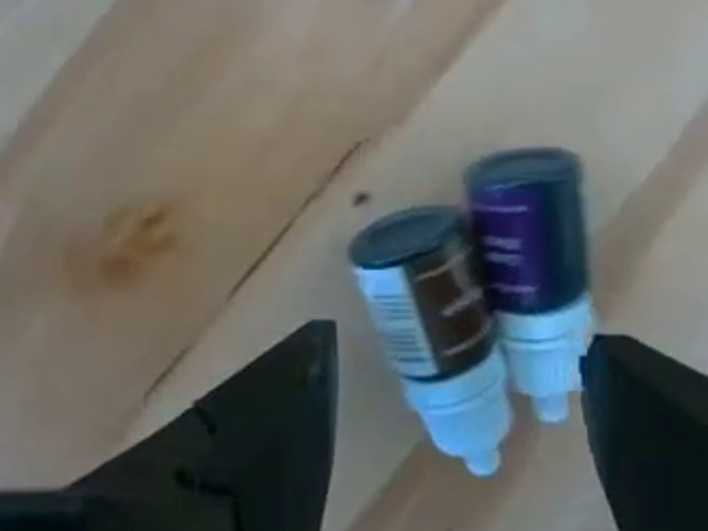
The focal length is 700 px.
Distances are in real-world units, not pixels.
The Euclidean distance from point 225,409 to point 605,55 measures 4 inches.
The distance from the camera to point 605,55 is 5 inches.
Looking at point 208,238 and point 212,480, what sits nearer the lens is point 212,480.
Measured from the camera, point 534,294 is 4 inches away.
